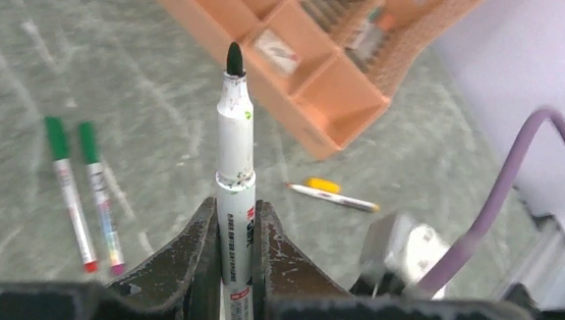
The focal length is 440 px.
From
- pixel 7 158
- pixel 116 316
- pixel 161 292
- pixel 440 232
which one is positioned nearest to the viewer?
pixel 116 316

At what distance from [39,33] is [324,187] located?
1.121 feet

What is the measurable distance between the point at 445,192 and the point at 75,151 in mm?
509

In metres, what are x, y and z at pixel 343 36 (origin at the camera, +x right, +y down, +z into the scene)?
(0.080, -0.164, 0.585)

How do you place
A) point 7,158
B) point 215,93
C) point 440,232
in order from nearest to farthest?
point 7,158
point 215,93
point 440,232

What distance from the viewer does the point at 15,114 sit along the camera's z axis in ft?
1.21

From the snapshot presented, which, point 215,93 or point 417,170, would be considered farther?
point 417,170

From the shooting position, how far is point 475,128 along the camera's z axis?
0.76 meters

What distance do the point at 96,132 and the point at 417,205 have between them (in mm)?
429

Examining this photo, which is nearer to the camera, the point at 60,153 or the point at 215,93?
the point at 60,153

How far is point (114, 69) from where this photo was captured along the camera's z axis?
434 millimetres

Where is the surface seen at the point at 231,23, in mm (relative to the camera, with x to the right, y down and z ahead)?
(-58, -153, 493)

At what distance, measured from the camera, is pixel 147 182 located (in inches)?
16.39

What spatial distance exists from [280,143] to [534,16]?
1.585ft

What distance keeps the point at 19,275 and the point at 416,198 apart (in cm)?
48.9

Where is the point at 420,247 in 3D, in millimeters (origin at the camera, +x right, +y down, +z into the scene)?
(78, 49, 253)

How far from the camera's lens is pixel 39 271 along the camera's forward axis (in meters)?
0.34

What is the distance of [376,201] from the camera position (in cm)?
57.7

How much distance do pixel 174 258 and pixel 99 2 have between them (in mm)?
438

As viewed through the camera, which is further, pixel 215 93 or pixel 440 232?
pixel 440 232

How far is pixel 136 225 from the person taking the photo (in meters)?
0.40

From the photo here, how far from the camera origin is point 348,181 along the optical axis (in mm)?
561

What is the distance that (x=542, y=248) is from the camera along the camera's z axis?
749 mm
